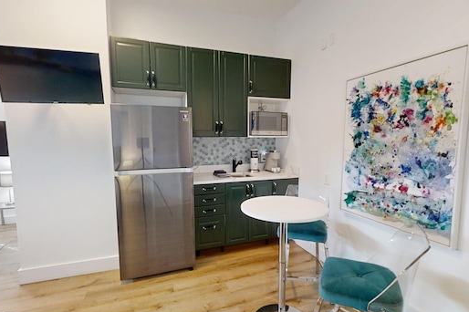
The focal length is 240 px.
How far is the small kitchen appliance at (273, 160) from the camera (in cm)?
339.5
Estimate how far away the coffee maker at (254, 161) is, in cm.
337.7
